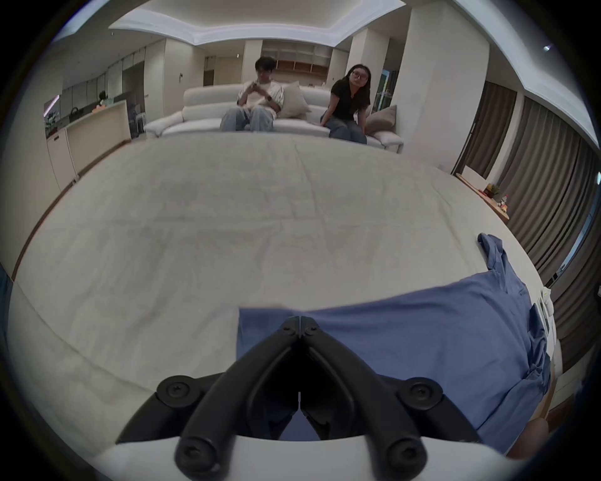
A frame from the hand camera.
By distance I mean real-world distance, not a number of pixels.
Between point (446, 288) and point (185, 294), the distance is 0.321 m.
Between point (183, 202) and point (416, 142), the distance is 1.947 m.
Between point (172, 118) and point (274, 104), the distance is 1.191 m.
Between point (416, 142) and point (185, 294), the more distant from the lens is point (416, 142).
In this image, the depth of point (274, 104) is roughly 1.441 m.
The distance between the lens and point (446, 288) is 0.189 m.
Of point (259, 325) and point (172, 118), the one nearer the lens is point (259, 325).
